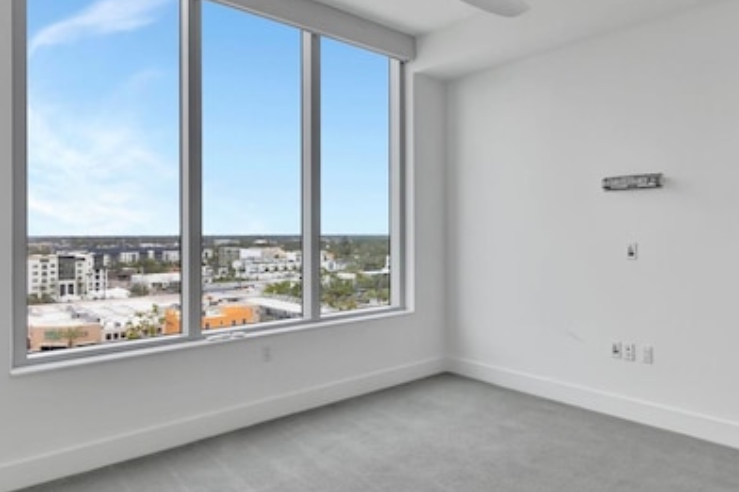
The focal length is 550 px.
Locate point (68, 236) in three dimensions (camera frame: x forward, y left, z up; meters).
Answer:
(3.34, 1.65, 0.06)

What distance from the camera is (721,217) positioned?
3114 millimetres

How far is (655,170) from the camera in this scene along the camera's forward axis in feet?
11.3

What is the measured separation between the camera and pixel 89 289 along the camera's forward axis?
3429mm

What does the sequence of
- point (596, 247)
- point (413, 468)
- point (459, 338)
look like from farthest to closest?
point (459, 338)
point (596, 247)
point (413, 468)

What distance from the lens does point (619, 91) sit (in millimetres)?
3631

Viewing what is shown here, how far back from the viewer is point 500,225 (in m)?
4.53

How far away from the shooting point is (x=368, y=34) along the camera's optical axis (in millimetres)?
4400

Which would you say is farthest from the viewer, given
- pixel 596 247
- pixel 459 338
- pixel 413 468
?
pixel 459 338

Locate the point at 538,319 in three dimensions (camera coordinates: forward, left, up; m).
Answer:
(4.24, -1.36, -0.59)

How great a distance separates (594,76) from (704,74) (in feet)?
2.55

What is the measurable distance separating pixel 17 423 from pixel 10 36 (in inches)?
76.6

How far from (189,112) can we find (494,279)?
2.65 metres

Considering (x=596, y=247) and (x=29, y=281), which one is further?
(x=596, y=247)

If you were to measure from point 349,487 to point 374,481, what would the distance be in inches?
5.1

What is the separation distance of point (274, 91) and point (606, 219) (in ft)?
8.47

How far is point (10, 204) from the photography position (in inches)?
120

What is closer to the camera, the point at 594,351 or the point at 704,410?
the point at 704,410

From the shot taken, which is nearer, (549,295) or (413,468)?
(413,468)

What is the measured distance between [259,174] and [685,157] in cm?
290

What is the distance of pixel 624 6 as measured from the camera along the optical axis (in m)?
3.25

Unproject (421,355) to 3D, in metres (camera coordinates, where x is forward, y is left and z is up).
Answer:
(4.86, -0.49, -0.97)

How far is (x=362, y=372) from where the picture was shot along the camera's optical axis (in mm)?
4440
